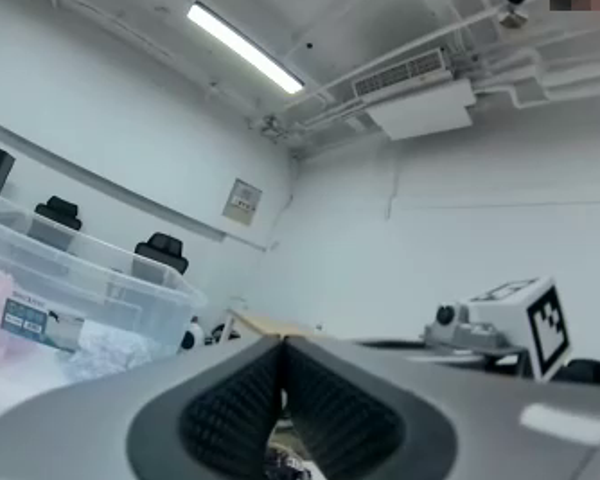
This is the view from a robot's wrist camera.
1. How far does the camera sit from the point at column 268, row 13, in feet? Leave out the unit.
6.7
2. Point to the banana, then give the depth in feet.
not in this picture
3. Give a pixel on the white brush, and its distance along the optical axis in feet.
no white brush visible
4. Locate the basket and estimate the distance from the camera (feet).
column 36, row 292, 1.2 feet
